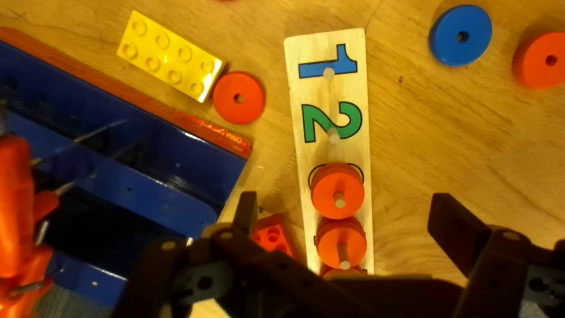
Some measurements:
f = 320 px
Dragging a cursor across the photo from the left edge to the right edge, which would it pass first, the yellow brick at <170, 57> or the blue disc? the yellow brick
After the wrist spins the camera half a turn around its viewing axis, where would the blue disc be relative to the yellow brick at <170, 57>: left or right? left
